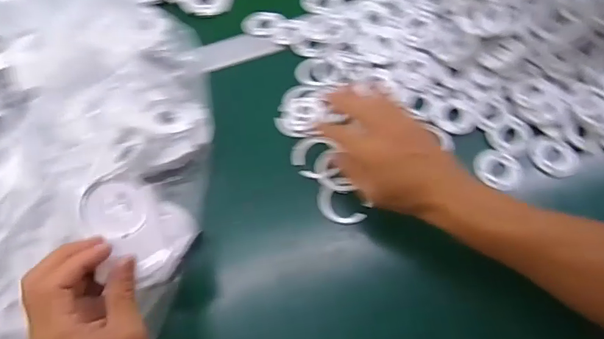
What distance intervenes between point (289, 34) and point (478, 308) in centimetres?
38.7

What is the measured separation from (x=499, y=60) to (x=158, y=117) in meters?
0.382

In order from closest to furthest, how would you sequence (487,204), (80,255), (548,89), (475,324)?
(80,255) < (487,204) < (475,324) < (548,89)

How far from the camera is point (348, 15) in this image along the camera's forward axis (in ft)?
1.753

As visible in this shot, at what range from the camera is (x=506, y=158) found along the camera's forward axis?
0.450 meters

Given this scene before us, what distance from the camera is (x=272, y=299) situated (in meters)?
0.448

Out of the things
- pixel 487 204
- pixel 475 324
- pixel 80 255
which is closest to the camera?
pixel 80 255

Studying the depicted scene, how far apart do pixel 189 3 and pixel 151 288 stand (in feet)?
1.241

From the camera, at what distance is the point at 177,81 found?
1.558 ft

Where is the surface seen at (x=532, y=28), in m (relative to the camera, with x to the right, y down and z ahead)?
(0.252, -0.154, 0.450)

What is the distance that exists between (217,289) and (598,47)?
50.1cm

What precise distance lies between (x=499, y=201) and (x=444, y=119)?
0.486 feet

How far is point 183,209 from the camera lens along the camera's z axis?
1.463ft

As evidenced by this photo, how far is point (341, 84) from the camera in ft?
1.657

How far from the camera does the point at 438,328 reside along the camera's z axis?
16.88 inches

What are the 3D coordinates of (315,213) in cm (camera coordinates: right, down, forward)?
(1.5, 4.8, 45.4)

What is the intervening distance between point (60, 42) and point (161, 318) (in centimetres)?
29.4

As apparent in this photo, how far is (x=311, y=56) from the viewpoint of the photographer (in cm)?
53.0

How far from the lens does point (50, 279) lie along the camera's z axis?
1.004ft

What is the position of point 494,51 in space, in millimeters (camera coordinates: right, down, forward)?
(222, -136, 478)

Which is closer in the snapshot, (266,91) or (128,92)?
(128,92)

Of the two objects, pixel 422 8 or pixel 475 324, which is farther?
pixel 422 8

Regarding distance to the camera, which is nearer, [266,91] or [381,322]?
[381,322]
